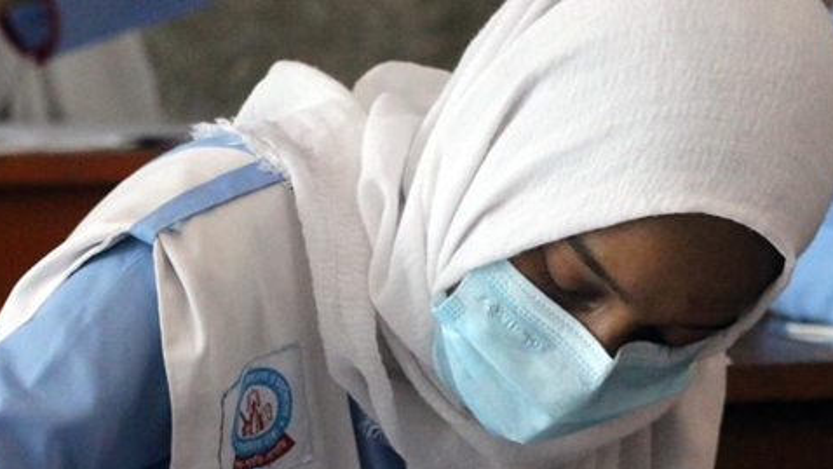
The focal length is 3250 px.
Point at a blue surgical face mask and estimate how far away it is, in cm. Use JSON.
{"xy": [542, 361], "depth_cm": 170.1}
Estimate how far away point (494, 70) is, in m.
1.745
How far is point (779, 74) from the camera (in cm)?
169.2
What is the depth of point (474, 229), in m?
1.704
